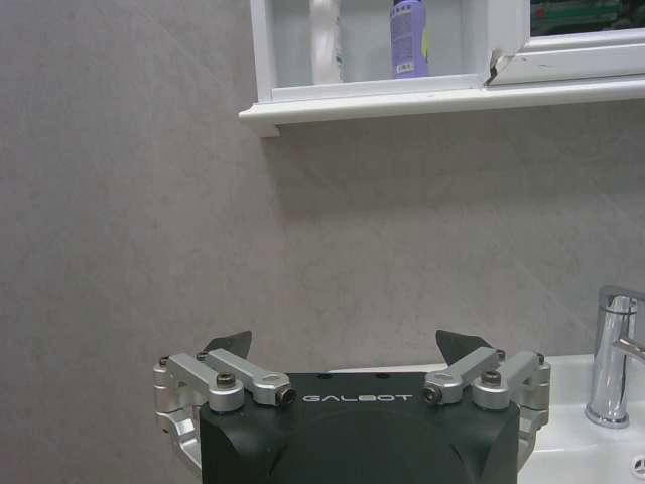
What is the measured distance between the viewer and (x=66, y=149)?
58.9 cm

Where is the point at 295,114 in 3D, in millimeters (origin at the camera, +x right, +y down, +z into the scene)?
(-34, -154, 460)

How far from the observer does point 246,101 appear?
1.881 ft

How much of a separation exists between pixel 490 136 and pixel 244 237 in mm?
389

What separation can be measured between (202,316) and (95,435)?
277 millimetres

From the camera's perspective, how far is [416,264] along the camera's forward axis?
0.593 m

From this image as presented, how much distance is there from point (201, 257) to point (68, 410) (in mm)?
345

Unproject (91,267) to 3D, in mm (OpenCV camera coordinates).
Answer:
(-365, 33, 609)

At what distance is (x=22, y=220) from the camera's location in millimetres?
604

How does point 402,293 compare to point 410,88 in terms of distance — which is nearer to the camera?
point 410,88

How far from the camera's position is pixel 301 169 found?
58.1 cm

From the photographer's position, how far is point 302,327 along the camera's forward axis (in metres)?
0.610

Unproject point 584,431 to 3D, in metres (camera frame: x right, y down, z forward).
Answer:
(0.349, 0.249, 0.526)

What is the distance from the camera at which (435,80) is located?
462mm

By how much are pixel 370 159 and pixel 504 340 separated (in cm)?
34.4

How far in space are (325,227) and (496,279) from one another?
0.270 m

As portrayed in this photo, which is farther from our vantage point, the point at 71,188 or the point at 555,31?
the point at 71,188

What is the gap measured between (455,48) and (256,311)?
1.576 ft

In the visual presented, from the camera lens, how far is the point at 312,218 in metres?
0.589

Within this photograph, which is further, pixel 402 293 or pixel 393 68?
pixel 402 293

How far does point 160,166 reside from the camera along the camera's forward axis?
0.588m
